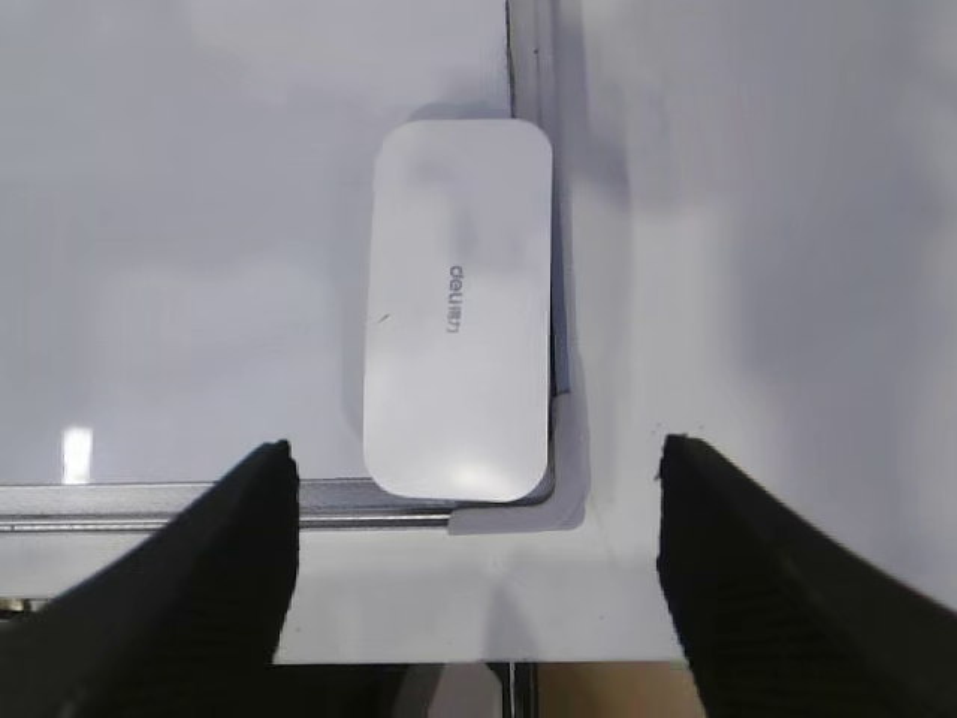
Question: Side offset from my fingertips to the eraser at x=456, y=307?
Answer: Close to 0.4 centimeters left.

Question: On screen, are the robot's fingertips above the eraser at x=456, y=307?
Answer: No.

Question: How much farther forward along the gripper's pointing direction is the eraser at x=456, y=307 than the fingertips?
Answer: 12.0 centimeters forward.

